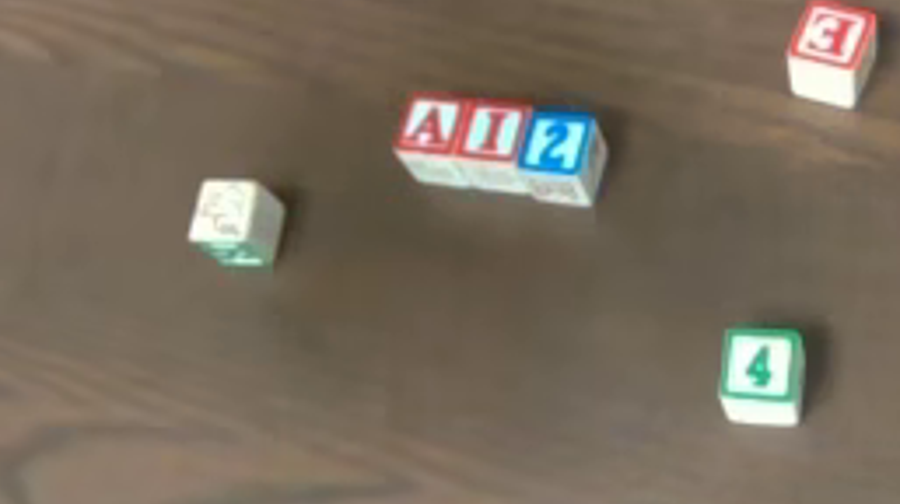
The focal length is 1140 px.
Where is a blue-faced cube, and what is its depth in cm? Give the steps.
Location: (565, 152)
Edge pixels: (563, 113), (563, 201)
Apparent span = 201 − 113 = 88 px
Physical span ≈ 3.8 cm
Depth = focal length × physical span ÷ apparent span = 1140 × 3.8 ÷ 88 = 49.2 cm
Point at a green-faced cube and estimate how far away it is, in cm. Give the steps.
Location: (761, 372)
Edge pixels: (761, 330), (761, 425)
Apparent span = 425 − 330 = 95 px
Physical span ≈ 3.7 cm
Depth = focal length × physical span ÷ apparent span = 1140 × 3.7 ÷ 95 = 44.4 cm
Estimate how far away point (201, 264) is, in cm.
55.4
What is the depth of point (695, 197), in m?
0.506
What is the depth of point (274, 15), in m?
0.593
